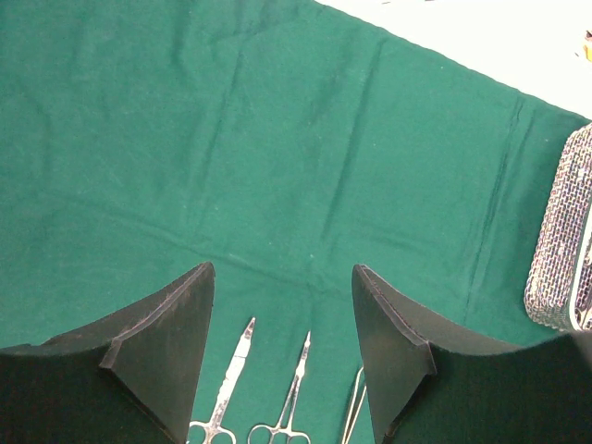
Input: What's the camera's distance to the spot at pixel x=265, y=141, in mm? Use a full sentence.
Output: Measured from the camera, the spot at pixel x=265, y=141 is 368 mm away.
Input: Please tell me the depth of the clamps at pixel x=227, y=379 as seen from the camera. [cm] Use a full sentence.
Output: Seen from the camera, the clamps at pixel x=227, y=379 lies at a depth of 34.8 cm.
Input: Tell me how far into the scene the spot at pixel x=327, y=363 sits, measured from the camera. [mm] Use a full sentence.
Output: Relative to the camera, the spot at pixel x=327, y=363 sits at a depth of 364 mm.
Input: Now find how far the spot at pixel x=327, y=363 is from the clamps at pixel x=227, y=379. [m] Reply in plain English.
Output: Straight-line distance, the clamps at pixel x=227, y=379 to the spot at pixel x=327, y=363: 0.100 m.
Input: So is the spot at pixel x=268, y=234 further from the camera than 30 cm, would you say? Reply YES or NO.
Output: YES
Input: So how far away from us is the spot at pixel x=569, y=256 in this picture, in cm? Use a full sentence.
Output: The distance from the camera to the spot at pixel x=569, y=256 is 36.3 cm.
